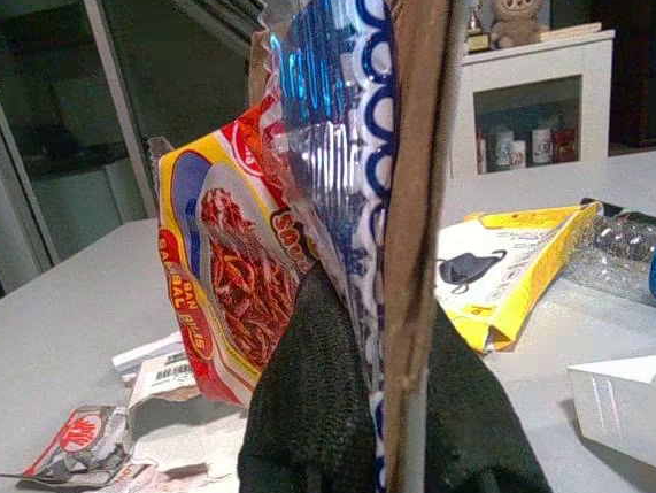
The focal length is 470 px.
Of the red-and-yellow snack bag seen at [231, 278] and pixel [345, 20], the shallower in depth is pixel [345, 20].
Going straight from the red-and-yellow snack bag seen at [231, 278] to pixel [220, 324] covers 23 mm.
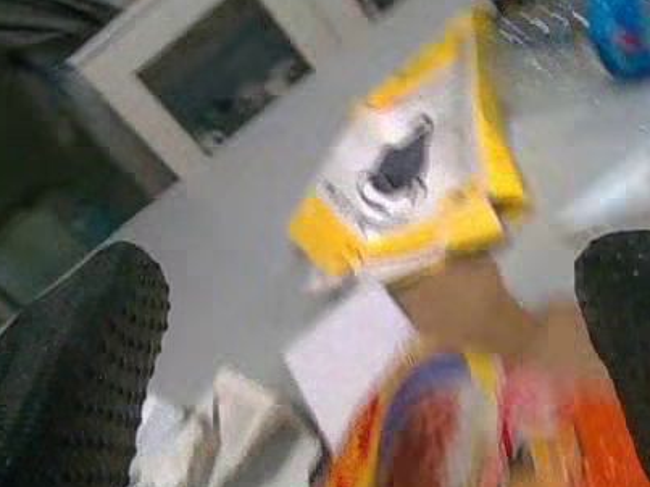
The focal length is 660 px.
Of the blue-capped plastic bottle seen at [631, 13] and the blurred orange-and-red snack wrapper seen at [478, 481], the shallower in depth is the blurred orange-and-red snack wrapper.
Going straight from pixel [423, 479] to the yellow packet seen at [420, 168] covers 224 mm.
